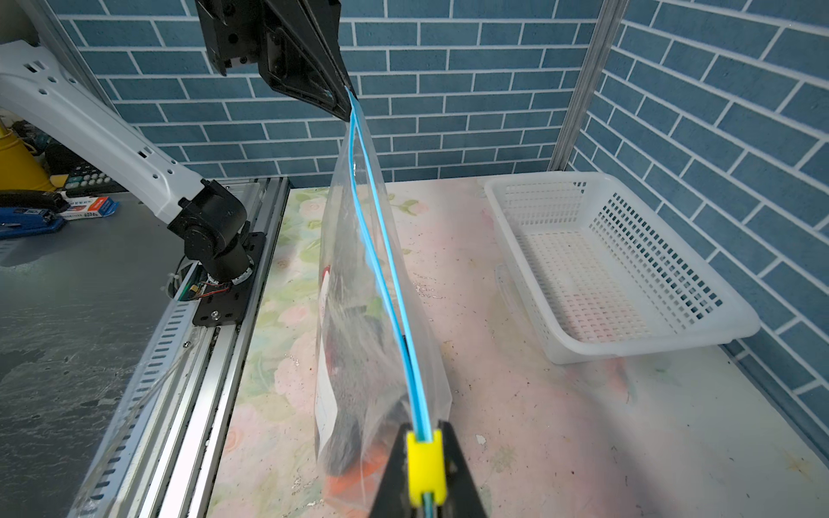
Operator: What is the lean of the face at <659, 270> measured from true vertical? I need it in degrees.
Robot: Approx. 12°
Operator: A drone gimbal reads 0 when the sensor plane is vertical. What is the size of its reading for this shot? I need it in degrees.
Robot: Approx. 44°
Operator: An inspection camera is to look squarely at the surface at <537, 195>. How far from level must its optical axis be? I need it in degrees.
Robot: Approx. 15°
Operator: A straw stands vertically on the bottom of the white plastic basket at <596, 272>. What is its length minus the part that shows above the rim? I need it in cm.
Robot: Approx. 9.6 centimetres
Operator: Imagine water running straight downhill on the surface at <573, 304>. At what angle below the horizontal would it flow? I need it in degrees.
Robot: Approx. 2°
